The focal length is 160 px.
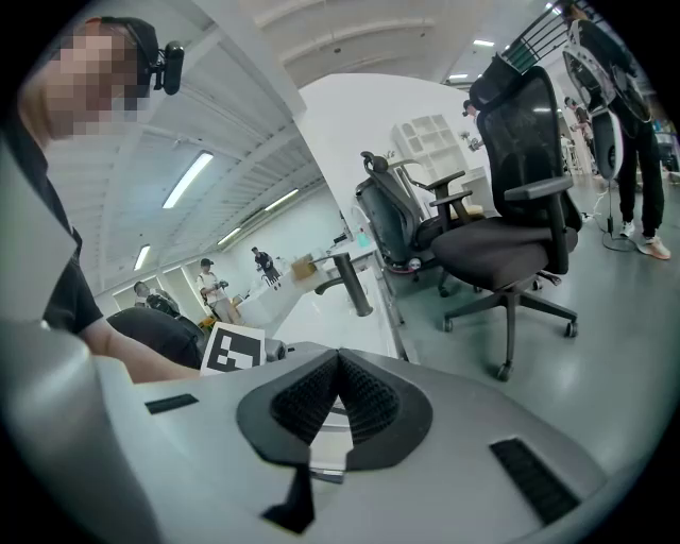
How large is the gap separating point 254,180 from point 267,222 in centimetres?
184.4

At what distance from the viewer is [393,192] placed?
38.76 inches

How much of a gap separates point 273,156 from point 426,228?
10.426 ft

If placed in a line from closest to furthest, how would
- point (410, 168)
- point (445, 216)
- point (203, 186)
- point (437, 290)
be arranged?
point (445, 216), point (437, 290), point (410, 168), point (203, 186)

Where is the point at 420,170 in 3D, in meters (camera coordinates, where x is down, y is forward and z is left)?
(-1.014, 1.363, -0.832)

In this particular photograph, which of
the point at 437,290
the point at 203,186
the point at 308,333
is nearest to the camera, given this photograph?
the point at 308,333

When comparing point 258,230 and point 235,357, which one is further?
point 258,230

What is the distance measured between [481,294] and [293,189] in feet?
15.855

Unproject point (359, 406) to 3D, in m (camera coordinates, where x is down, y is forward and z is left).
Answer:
(0.081, 0.078, -0.013)

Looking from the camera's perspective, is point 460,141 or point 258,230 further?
point 258,230

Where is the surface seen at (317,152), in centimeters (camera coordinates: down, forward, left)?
(-154.1, 180.1, 27.6)

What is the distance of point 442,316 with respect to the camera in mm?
868

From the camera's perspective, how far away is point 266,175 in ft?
10.576

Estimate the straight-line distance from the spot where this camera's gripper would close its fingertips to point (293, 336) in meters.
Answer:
0.450

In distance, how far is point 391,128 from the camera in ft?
7.071

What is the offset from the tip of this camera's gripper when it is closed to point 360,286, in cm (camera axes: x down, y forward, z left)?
(-1.0, 31.2, -6.6)

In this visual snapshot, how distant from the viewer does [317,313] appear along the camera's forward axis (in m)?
0.579

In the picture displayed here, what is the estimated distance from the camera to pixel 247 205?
13.176 feet

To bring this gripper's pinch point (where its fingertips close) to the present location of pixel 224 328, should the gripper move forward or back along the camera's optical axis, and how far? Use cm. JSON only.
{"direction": "forward", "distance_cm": 4.3}

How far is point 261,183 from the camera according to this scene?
344.9 cm

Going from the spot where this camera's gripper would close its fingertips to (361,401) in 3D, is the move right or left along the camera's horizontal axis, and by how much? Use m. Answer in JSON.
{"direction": "right", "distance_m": 0.021}

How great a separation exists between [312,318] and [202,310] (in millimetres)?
5469

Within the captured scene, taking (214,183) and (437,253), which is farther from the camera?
(214,183)

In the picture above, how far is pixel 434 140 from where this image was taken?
6.654 feet

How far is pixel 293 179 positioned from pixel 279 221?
4.728ft

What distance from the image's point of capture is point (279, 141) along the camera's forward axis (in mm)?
2151

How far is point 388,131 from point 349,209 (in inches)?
69.28
